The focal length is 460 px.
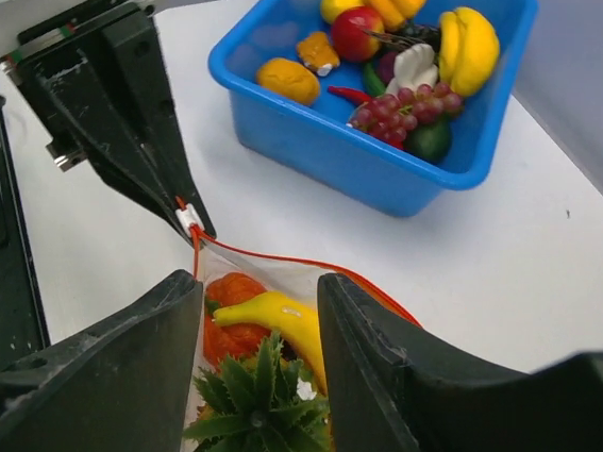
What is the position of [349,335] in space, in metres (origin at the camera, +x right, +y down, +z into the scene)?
(0.010, 0.024, 0.104)

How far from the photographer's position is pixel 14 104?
0.55 m

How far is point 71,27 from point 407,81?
0.46 meters

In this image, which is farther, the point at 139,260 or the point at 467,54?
the point at 467,54

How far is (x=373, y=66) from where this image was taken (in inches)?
25.88

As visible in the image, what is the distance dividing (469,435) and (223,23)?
2.410 feet

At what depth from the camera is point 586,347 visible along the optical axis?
1.719 ft

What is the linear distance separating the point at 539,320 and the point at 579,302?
0.06m

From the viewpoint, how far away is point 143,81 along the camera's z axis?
207 mm

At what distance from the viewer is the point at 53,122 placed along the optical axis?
0.719ft

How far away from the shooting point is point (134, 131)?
22.2cm

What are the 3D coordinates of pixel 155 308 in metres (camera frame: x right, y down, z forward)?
(-0.034, 0.019, 0.104)

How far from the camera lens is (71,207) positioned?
49.5 cm

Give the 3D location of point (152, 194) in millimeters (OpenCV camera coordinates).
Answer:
(-78, -17, 233)

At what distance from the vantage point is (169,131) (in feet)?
0.74

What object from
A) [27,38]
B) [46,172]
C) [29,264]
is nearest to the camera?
[27,38]

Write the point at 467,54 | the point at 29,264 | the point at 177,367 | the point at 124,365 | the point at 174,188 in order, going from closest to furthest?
the point at 124,365, the point at 177,367, the point at 174,188, the point at 29,264, the point at 467,54

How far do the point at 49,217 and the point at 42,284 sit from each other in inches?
3.14

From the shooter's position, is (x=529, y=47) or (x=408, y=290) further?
(x=529, y=47)

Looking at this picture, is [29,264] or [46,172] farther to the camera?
[46,172]

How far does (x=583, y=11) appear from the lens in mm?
633

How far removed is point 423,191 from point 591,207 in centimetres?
28.6

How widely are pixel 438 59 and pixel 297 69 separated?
188 mm
